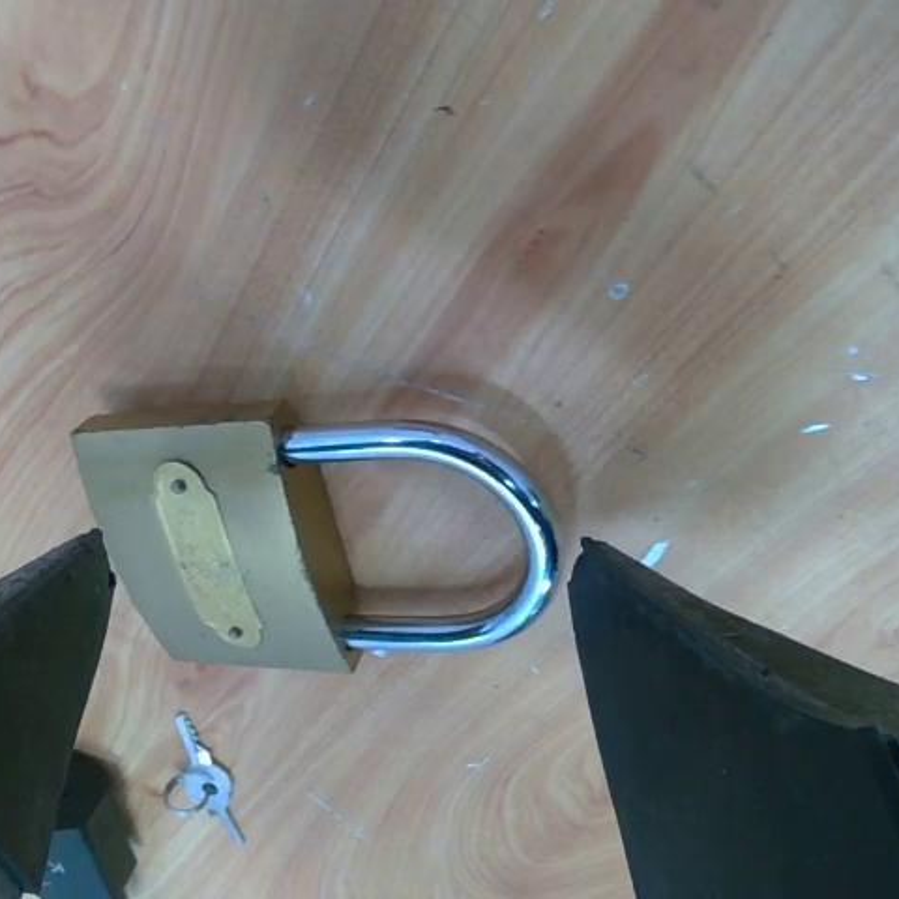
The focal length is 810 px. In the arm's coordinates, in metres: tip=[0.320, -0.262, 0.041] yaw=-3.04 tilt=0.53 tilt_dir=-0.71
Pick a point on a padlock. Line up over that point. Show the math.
Padlock: pixel (203, 478)
Where the gripper would land: (387, 483)
Error right in the image: about -0.034 m
Error up in the image: about 0.002 m
Image right, in the arm's axes = (cos(yaw), sin(yaw)) = (cos(-3.04), sin(-3.04)) = (-0.995, -0.101)
Image up, in the arm's axes = (-sin(yaw), cos(yaw)) = (0.101, -0.995)
Move = error right * image right + error up * image up = -0.034 * (-0.995, -0.101) + 0.002 * (0.101, -0.995) = (0.034, 0.001) m
New position = tip + move = (0.320, -0.262) + (0.034, 0.001) = (0.354, -0.261) m
Distance to move = sqrt(0.034^2 + 0.001^2) = 0.034 m
Lined up before moving (within 0.02 m)? 0.034 >= 0.02, so no
